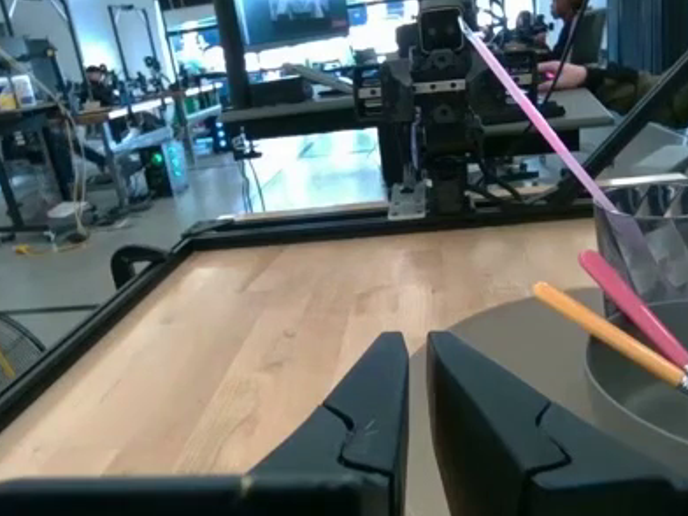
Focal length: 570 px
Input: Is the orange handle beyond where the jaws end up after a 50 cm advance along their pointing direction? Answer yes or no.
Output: No
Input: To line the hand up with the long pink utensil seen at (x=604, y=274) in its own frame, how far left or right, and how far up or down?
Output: Move 15.1 cm to the right and 8.6 cm down.
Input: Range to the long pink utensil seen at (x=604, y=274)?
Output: Looks like 37.3 cm.
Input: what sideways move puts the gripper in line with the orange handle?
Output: Roughly 12.2 cm to the right.
